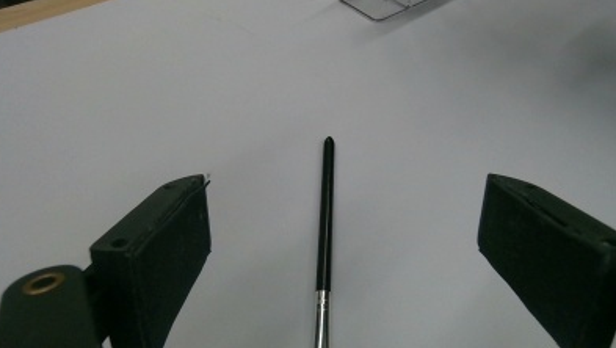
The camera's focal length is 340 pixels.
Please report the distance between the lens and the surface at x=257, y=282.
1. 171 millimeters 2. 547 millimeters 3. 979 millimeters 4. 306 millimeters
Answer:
1
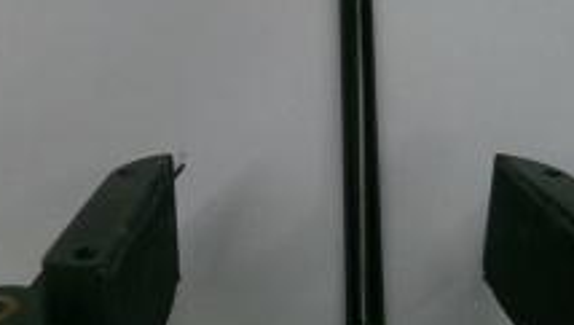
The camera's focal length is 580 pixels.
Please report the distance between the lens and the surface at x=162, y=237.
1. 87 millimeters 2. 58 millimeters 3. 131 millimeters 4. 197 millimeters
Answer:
1
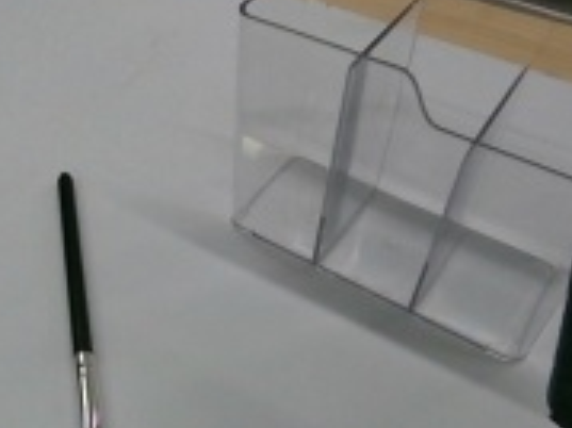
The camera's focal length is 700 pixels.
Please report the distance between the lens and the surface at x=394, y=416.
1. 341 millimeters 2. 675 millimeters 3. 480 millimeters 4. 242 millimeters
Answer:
4
